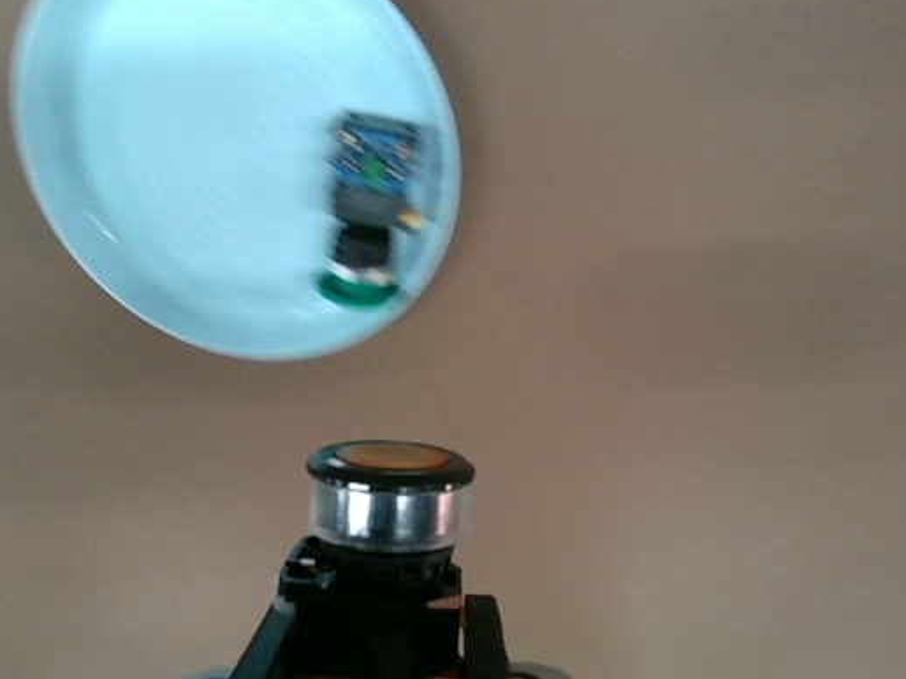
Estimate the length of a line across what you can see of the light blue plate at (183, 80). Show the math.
Actual size ≈ 18.7 cm
Edges: (20, 153), (458, 153)
Size in pixels = 458 − 20 = 438 px
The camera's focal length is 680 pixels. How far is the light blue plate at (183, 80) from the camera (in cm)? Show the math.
Depth = focal length × actual size / size in pixels = 680 × 18.7 / 438 = 29.0 cm
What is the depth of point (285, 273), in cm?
32.8
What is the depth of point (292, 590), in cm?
13.8
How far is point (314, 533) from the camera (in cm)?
14.3
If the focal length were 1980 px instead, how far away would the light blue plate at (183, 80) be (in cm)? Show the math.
Depth = focal length × actual size / size in pixels = 1980 × 18.7 / 438 = 84.5 cm
